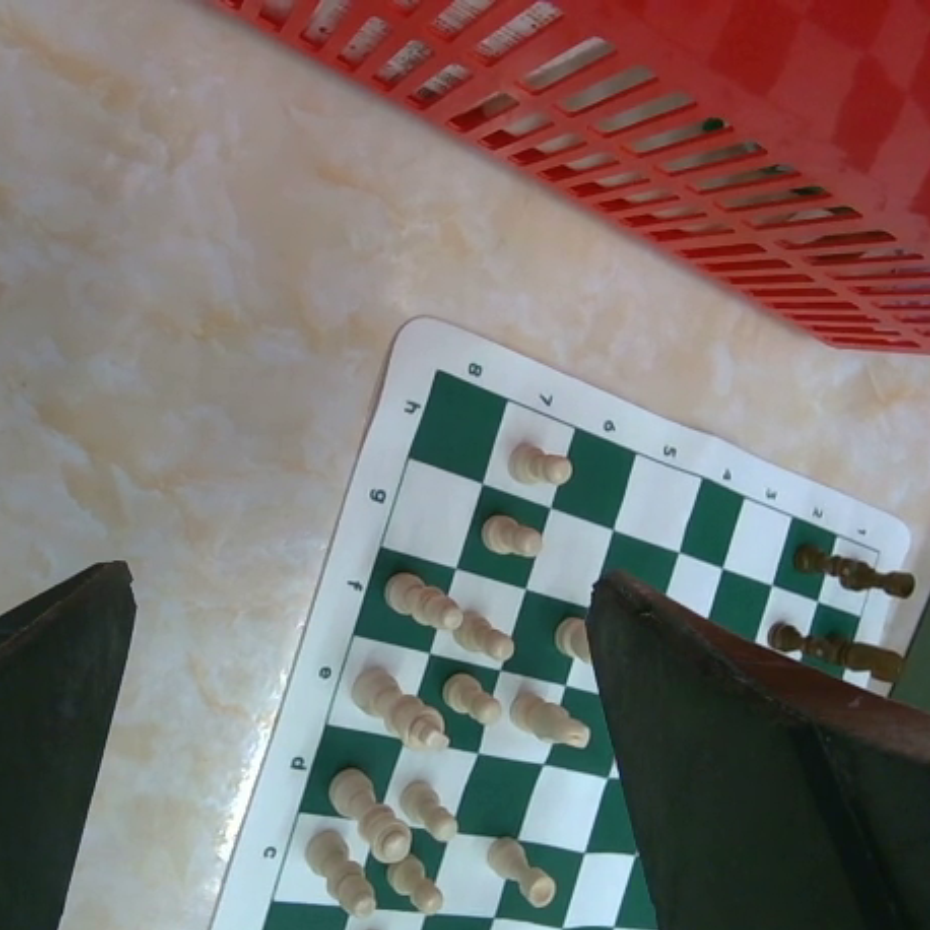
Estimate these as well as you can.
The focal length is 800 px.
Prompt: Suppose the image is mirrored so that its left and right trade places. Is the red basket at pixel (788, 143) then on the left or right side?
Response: Left.

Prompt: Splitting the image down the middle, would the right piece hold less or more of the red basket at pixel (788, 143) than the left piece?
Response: More.

